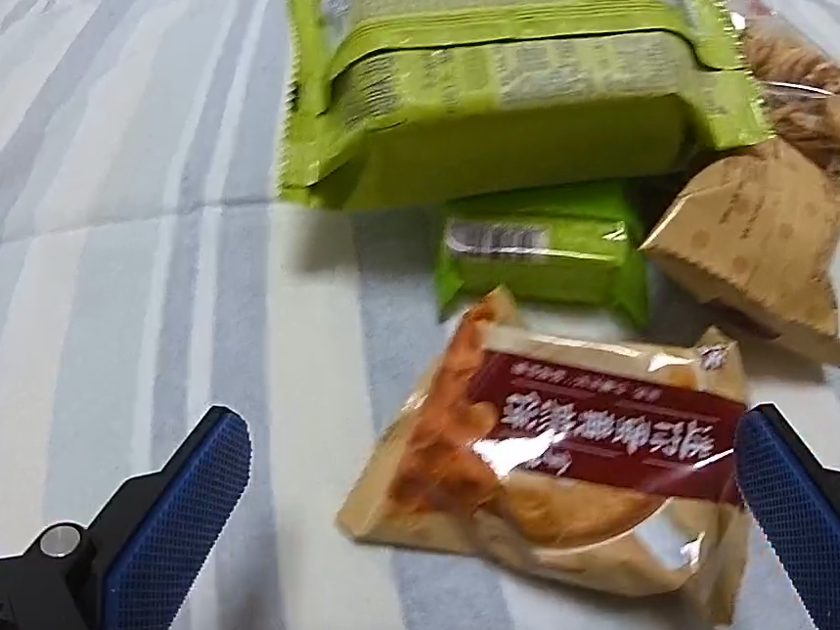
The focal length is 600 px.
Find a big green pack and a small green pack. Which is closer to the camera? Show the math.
Big green pack: at (514, 73), depth ≈ 15.7 cm
Small green pack: at (544, 254), depth ≈ 17.8 cm
Comparison: 15.7 < 17.8
Answer: big green pack
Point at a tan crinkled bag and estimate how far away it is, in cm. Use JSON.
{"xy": [759, 240], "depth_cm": 16.7}
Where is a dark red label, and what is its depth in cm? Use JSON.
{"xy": [573, 465], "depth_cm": 12.9}
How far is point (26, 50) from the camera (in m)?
0.312
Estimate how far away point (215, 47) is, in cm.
29.4
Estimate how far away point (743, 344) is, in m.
0.185
